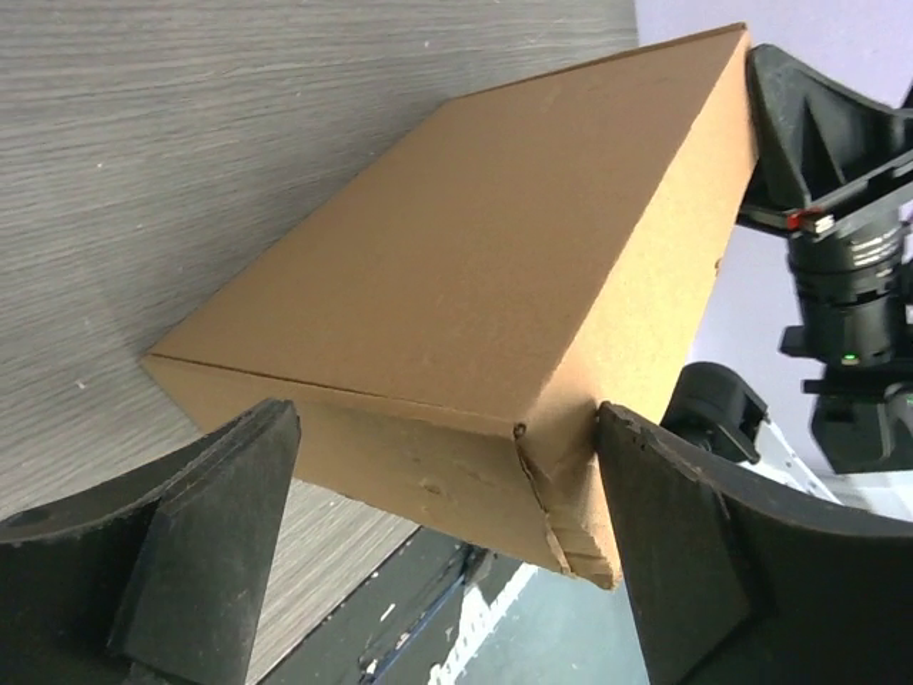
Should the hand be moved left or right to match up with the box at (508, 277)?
right
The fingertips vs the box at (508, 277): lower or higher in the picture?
lower
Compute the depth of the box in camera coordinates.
168 mm
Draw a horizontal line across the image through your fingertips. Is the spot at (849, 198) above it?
yes
